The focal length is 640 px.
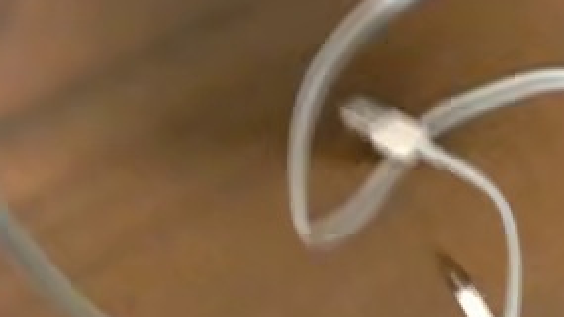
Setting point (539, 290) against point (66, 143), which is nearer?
point (539, 290)

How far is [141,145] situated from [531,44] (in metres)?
0.135

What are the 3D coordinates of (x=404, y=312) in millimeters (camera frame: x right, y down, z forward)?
(39, 49, 199)

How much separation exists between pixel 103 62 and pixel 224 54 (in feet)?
0.131

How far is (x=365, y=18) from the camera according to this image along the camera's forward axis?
22.1 cm

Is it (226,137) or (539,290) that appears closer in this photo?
(539,290)

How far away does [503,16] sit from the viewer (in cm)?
21.6

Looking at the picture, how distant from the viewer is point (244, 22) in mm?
225

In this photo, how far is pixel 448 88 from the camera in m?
0.213

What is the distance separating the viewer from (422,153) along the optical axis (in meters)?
0.209

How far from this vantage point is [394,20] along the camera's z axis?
220mm

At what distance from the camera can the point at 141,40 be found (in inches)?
8.94

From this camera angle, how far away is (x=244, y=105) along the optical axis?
0.219 m

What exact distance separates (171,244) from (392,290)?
2.85 inches

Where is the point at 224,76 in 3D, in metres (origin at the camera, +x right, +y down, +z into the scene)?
(-0.018, -0.027, 0.222)

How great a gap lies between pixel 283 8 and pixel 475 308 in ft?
0.389
